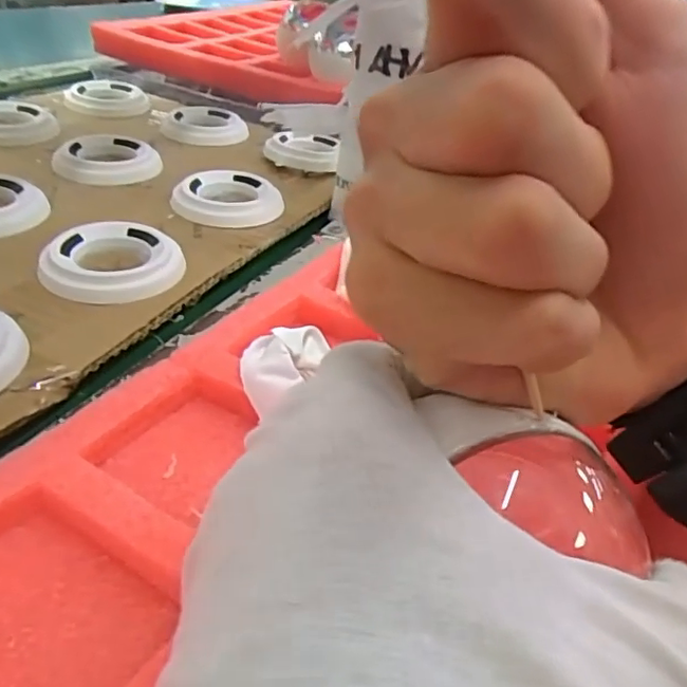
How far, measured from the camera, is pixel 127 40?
2.067 feet

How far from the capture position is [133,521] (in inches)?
6.66

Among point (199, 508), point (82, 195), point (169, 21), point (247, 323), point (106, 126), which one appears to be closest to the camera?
point (199, 508)

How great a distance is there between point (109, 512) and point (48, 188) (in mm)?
287

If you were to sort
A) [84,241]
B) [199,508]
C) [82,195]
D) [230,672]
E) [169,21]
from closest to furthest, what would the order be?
1. [230,672]
2. [199,508]
3. [84,241]
4. [82,195]
5. [169,21]

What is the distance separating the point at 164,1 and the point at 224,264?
907 mm

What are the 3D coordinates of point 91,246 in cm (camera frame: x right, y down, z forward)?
(-13.7, -5.3, 32.8)

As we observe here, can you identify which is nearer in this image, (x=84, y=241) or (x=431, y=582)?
(x=431, y=582)

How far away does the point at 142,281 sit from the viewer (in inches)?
11.82

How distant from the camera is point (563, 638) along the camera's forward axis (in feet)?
0.30

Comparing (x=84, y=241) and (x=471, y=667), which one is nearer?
(x=471, y=667)

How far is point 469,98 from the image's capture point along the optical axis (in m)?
0.10

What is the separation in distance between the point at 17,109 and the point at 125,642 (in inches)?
17.91

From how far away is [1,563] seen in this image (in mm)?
167

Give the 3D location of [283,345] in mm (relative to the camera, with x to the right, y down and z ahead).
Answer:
(-23, 1, 232)

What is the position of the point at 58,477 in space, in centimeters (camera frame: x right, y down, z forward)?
(-8.4, 4.0, 17.8)

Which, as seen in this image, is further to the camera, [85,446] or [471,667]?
[85,446]

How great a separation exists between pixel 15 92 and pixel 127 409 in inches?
20.98

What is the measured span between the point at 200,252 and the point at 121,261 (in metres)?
0.04

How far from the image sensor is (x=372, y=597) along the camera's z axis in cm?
8.8

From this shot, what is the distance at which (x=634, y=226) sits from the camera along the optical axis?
0.12 meters

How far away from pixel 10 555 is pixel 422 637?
135mm

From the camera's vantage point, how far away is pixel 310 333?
24.4 cm
